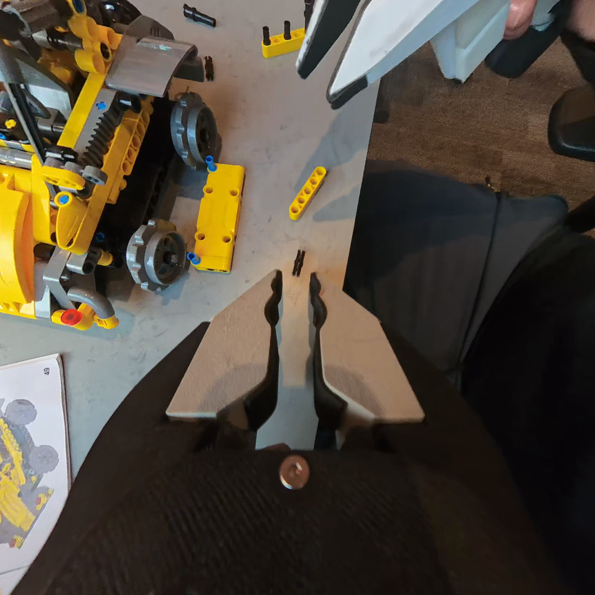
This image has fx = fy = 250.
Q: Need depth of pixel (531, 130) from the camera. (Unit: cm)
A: 98.9 cm.
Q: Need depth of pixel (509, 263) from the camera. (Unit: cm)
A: 24.7 cm.
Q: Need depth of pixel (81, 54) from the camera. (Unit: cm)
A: 11.1 cm.
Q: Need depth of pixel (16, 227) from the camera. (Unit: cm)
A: 11.0 cm.
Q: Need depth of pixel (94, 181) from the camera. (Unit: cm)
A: 10.4 cm.
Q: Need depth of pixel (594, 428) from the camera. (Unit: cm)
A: 14.7 cm.
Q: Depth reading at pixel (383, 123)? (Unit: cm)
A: 97.4 cm.
